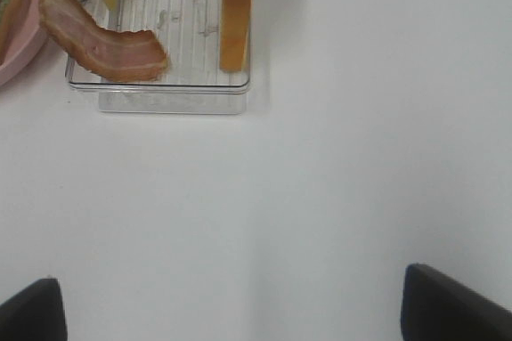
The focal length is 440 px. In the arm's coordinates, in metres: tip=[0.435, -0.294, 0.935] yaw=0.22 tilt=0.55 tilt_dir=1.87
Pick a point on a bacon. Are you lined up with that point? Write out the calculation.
Bacon: at (129, 56)
Spot straight below the gripper: (233, 282)
Error right in the picture ~ -0.085 m
Error up in the picture ~ 0.180 m
Picture right, in the arm's axes = (cos(yaw), sin(yaw)) = (cos(0.22), sin(0.22)) = (0.976, 0.218)
Picture up, in the arm's axes = (-sin(yaw), cos(yaw)) = (-0.218, 0.976)
Move = error right * picture right + error up * picture up = -0.085 * (0.976, 0.218) + 0.180 * (-0.218, 0.976) = (-0.122, 0.157) m
New position = tip + move = (0.435, -0.294) + (-0.122, 0.157) = (0.313, -0.137) m
Distance to move = sqrt((-0.122)**2 + 0.157**2) = 0.199 m
Lined up (within 0.02 m)? 0.199 >= 0.02, so no
